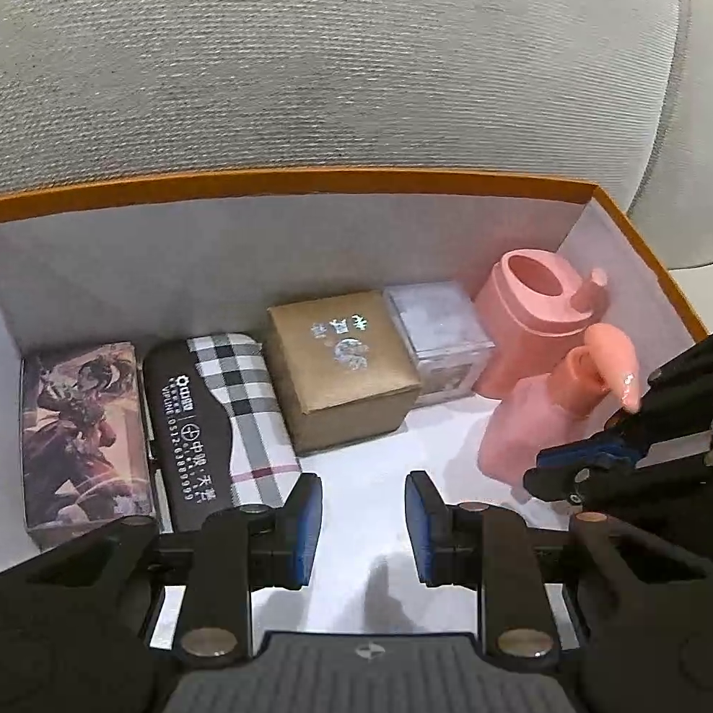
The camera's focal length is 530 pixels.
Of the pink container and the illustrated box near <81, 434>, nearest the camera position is the illustrated box.
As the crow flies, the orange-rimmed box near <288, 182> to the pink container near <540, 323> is 12.9 cm.
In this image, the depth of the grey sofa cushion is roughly 18.4 cm.
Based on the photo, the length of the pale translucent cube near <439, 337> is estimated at 6.1 cm.
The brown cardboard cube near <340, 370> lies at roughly 22.4 cm from the camera.
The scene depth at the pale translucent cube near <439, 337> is 24.6 cm.
